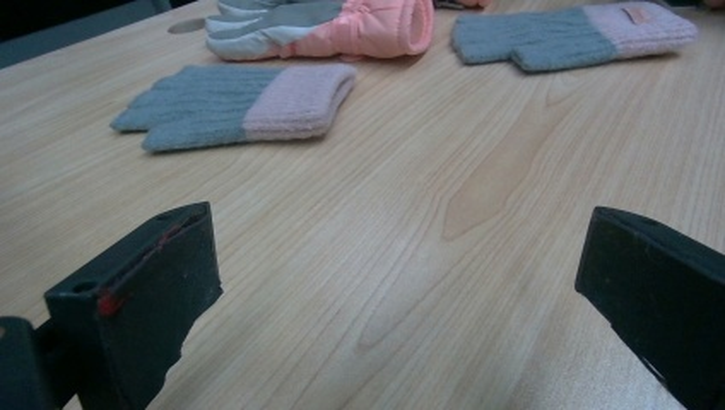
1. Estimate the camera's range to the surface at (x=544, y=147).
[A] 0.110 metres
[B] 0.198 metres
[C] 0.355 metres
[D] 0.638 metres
[B] 0.198 metres
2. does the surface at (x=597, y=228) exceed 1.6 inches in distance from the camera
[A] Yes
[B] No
[A] Yes
